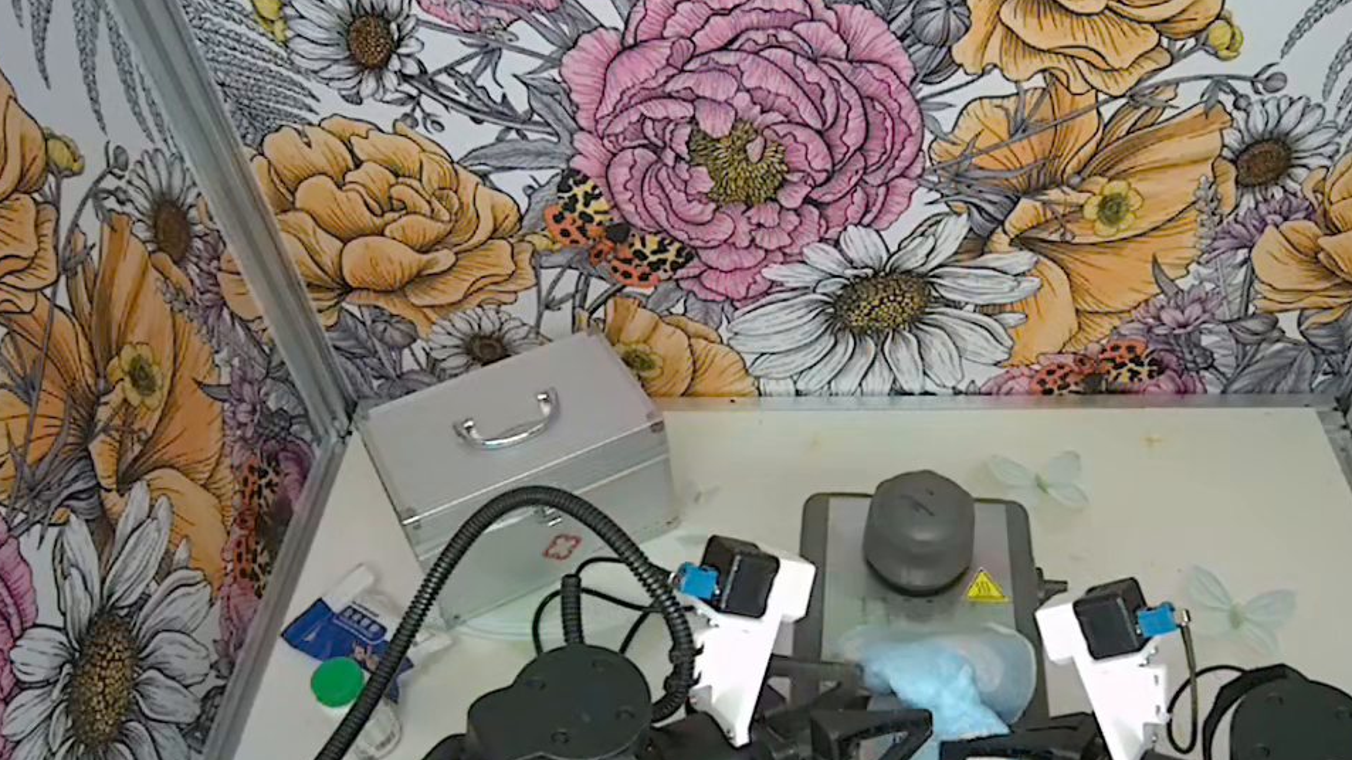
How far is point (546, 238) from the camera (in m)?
1.105
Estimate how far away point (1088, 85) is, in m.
0.987
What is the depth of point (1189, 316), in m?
1.193
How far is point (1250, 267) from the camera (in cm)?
114.5
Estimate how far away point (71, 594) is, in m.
0.826
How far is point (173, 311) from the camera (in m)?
0.964
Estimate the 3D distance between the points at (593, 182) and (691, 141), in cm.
10.9
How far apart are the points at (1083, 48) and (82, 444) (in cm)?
89.5
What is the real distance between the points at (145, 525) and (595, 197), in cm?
50.3
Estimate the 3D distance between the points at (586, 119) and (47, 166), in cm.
42.7
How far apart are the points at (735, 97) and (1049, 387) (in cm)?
51.0
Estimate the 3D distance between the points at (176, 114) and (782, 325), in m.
0.600
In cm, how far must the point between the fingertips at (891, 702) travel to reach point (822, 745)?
9.2
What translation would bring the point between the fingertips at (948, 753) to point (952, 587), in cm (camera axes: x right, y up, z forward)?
2.2, 8.1, 14.8
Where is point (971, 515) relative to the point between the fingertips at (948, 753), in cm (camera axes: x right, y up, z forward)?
3.4, 13.1, 13.9
